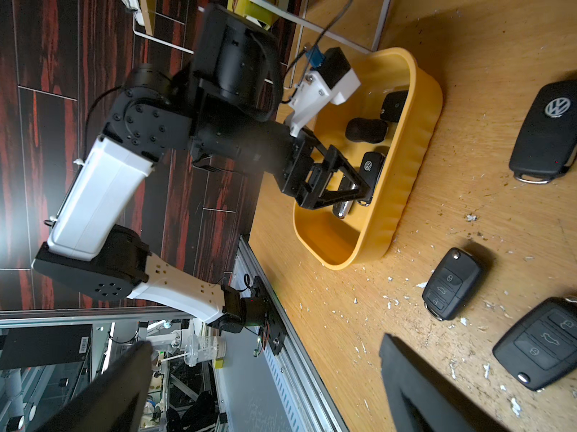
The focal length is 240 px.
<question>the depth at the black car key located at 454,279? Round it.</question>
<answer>The depth of the black car key located at 454,279 is 22 cm.</answer>
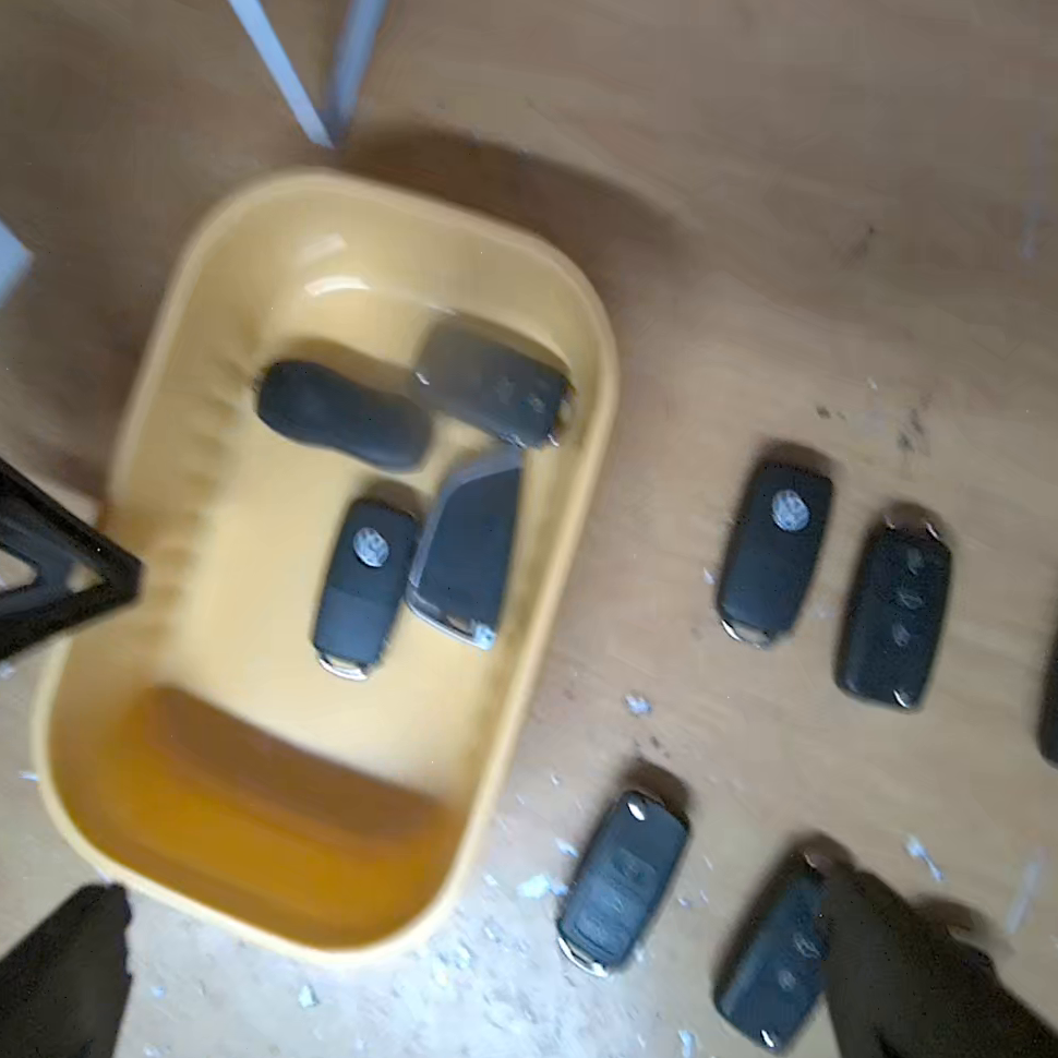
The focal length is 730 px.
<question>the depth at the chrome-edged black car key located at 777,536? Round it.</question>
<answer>The depth of the chrome-edged black car key located at 777,536 is 29 cm.</answer>
